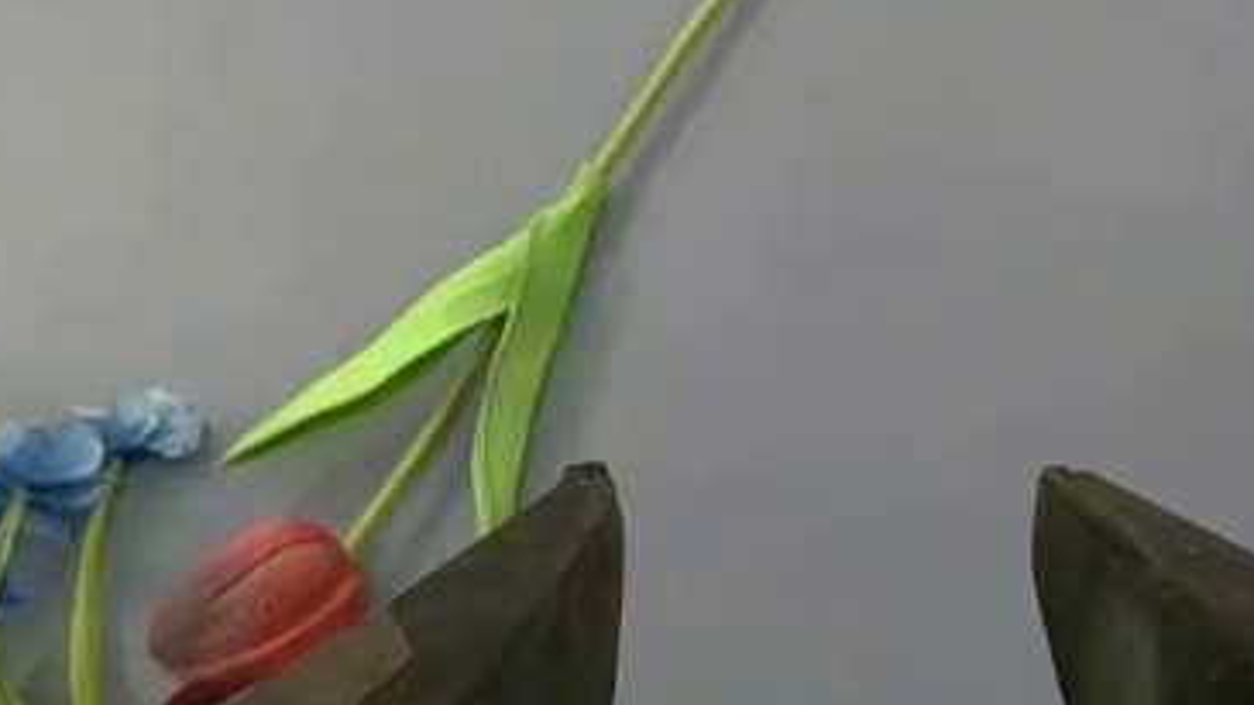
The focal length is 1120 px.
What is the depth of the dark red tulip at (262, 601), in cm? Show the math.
Actual span: about 4.4 cm
Edge pixels: (162, 666), (344, 549)
Span in pixels = sqrt((344 - 162)^2 + (666 - 549)^2) = 216 px
Distance = focal length * actual span / span in pixels = 1120 * 4.4 / 216 = 22.8 cm
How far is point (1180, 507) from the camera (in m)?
0.246
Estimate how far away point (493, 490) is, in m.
0.260
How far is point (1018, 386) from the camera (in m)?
0.262
